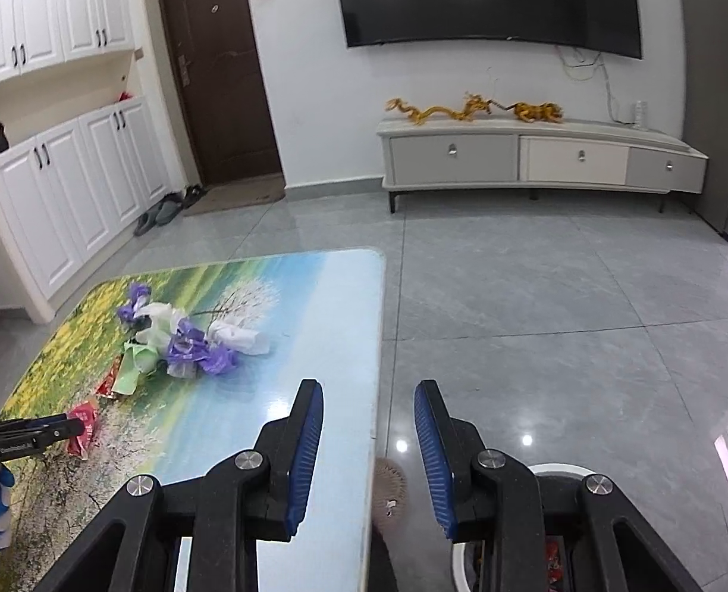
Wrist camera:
**Question:** So which is further, pixel (212, 280) or pixel (568, 348)? Tell me briefly.
**Answer:** Of pixel (212, 280) and pixel (568, 348), the camera is farther from pixel (568, 348).

**Question:** camera to pixel (477, 80) distance pls
Answer in inches. Roughly is fine. Tell me briefly.
**Answer:** Seen from the camera, pixel (477, 80) lies at a depth of 61 inches.

**Question:** i need the depth for pixel (101, 230)
Answer in inches. Roughly is fine. Tell me briefly.
**Answer:** Pixel (101, 230) has a depth from the camera of 72 inches.

